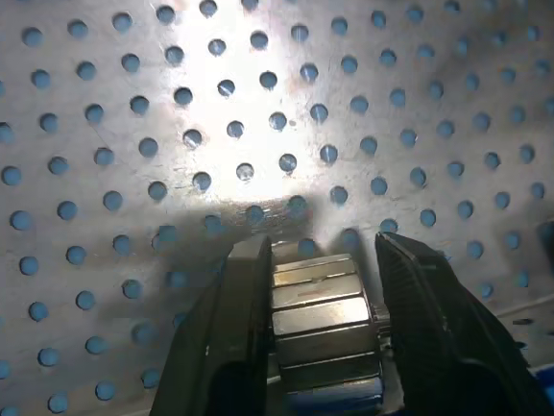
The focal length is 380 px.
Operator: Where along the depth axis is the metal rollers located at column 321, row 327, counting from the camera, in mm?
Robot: Roughly 87 mm from the viewpoint.
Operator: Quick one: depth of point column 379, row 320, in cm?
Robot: Its depth is about 10.4 cm.
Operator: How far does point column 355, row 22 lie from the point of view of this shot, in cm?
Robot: I'd estimate 13.6 cm.
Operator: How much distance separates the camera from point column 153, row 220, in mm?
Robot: 125 mm, roughly.
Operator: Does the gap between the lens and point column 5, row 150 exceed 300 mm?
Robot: no
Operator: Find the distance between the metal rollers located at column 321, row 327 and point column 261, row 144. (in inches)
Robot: ~2.7 in
